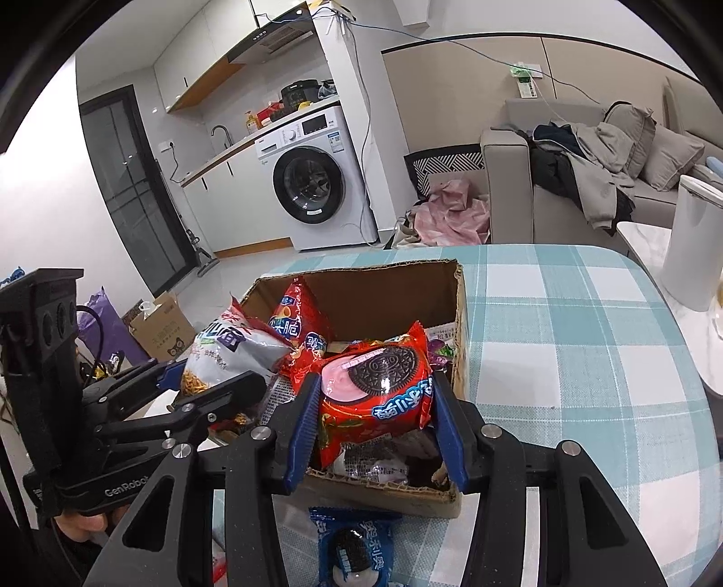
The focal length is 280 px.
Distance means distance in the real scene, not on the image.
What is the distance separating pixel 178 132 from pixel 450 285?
292.9 centimetres

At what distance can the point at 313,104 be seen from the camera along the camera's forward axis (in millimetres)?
1168

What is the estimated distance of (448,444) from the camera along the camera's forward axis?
0.085 m

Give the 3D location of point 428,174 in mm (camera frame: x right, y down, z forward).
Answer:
(366, -938, 1706)

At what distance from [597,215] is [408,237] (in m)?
0.963

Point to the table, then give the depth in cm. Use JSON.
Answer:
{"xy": [564, 316], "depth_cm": 25.2}

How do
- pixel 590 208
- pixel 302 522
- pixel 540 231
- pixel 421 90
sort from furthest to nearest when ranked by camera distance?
1. pixel 421 90
2. pixel 540 231
3. pixel 590 208
4. pixel 302 522

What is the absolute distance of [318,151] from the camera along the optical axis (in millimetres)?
1289

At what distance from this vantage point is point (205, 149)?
2005mm

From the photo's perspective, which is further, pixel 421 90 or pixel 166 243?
pixel 166 243

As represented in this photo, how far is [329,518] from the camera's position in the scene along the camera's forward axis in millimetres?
145

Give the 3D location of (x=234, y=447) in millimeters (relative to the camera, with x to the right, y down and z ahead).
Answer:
(-42, 40, 68)

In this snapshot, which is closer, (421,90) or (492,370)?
(492,370)

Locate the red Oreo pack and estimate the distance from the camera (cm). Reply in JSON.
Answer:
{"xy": [374, 383], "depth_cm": 11.0}

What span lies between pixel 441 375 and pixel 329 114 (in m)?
1.503

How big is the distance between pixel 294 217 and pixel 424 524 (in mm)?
1724

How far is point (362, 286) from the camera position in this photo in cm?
22.9

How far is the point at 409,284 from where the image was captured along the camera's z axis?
0.214 metres

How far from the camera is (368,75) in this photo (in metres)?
1.105
